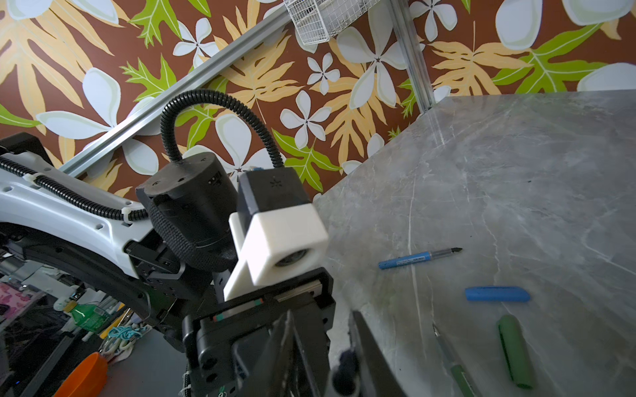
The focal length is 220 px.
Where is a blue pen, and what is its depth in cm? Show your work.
Pixel: (429, 255)
Opposite edges: (379, 267), (461, 248)
Apparent size = √((461 - 379)² + (267 - 248)²) = 84 px
Real size ≈ 12.1 cm
Distance = focal length × real size / apparent size = 220 × 12.1 / 84 = 31.7 cm
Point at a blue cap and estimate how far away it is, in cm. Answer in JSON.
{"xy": [495, 294], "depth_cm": 25.2}
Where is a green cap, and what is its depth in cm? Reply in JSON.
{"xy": [513, 342], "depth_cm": 21.7}
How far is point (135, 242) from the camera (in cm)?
22.3
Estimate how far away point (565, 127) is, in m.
0.370
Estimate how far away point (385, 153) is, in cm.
63.5
